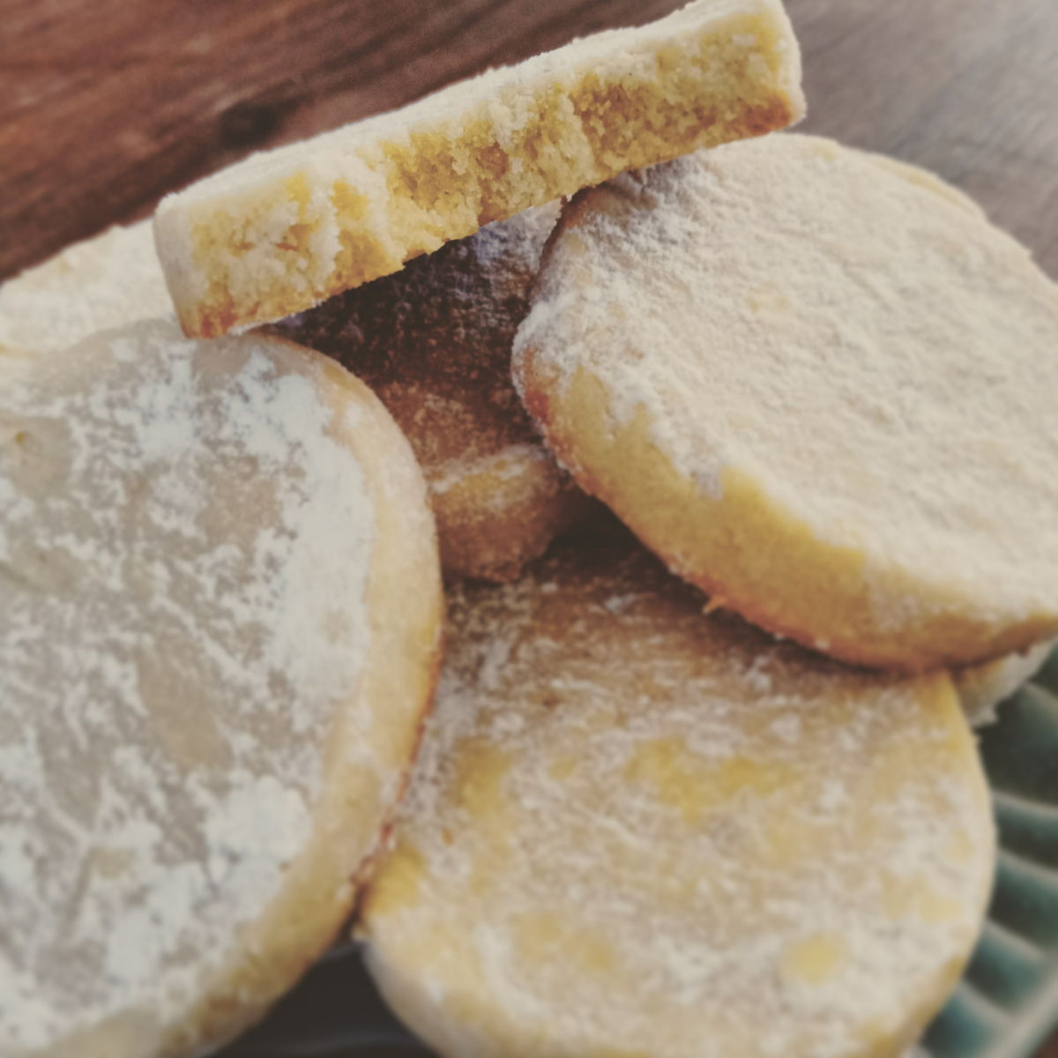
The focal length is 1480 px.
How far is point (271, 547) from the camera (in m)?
0.118
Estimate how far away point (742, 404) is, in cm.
12.1
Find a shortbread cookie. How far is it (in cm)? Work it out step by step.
Location: (460, 390)
Endpoints: (419, 259), (511, 577)
Apparent span = √((511 − 419)² + (577 − 259)²) = 331 px
Real span ≈ 3.1 cm
Distance from the camera = focal length × real span / apparent span = 1480 × 3.1 / 331 = 13.9 cm
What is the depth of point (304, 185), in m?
0.121
